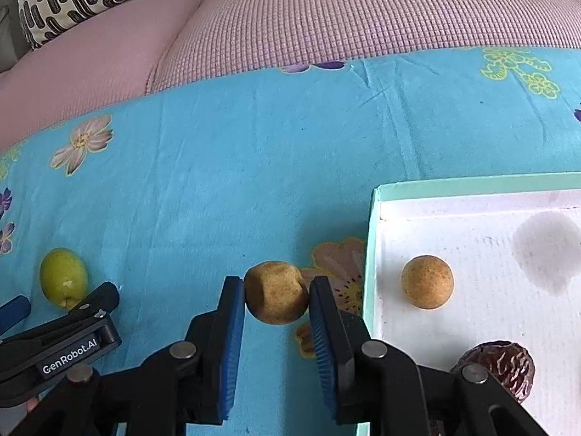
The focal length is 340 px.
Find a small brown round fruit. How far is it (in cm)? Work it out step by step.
Location: (275, 294)
Opposite edges: (273, 261), (279, 324)
Apparent size = sqrt((279 - 273)**2 + (324 - 261)**2) = 63 px
Real size ~ 2.2 cm
Distance from the camera = focal length * real size / apparent size = 340 * 2.2 / 63 = 11.9 cm
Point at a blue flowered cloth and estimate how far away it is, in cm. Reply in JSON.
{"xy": [175, 190], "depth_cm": 24.6}
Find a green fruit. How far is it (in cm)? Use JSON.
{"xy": [62, 269], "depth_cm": 20.7}
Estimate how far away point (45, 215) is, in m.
0.274
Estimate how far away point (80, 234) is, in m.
0.249
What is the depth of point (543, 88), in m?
0.207
